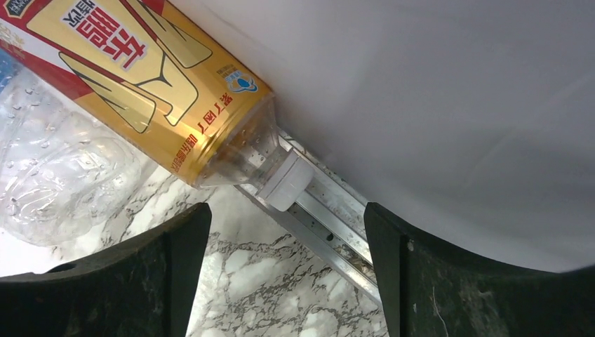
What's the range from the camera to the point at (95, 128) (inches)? 7.3 inches
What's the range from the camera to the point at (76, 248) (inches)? 7.2 inches
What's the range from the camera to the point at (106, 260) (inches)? 3.1 inches
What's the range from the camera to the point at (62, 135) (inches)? 7.3 inches
